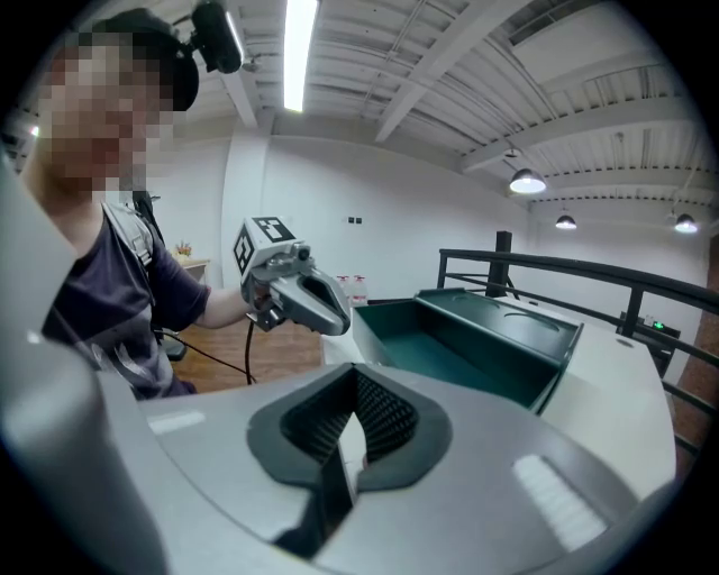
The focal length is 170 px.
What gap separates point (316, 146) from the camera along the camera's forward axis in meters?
2.419

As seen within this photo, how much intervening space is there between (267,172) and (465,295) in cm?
331.9

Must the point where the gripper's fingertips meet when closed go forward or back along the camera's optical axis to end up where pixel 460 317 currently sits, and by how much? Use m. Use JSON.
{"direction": "forward", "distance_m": 0.111}

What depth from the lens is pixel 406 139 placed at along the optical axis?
2647 mm

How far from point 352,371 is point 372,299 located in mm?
2992

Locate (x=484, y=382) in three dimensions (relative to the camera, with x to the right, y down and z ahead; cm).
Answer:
(15.7, 12.3, 16.9)

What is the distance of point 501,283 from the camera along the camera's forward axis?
169.0 centimetres

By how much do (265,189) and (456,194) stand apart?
363.3 cm

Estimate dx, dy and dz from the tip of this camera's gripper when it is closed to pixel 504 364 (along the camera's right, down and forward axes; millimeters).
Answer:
(175, 40, 45)

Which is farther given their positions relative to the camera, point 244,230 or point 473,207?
point 473,207

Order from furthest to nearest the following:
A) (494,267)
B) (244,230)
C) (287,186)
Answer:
(287,186)
(494,267)
(244,230)

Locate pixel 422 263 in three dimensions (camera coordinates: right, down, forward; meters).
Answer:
(1.197, -0.411, 3.116)

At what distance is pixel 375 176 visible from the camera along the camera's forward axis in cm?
269.5

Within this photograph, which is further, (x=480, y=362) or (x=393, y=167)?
(x=393, y=167)

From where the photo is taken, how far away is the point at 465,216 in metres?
3.111

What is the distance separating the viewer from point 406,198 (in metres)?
2.852

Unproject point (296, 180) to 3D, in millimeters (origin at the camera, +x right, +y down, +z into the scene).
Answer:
(-1071, -1748, 2475)

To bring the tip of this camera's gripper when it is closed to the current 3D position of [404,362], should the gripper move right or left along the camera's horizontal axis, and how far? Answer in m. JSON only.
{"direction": "right", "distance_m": 0.072}

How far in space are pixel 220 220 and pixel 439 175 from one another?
13.643ft

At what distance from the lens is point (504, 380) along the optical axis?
0.492 feet

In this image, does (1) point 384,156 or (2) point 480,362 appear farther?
(1) point 384,156

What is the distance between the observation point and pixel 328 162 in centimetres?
251.4

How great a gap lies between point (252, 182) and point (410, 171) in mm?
2798

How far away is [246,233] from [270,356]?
1664 mm

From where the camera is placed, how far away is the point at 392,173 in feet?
8.967

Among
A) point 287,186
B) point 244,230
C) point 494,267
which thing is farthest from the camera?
point 287,186

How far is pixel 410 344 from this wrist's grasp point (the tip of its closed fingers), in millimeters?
196
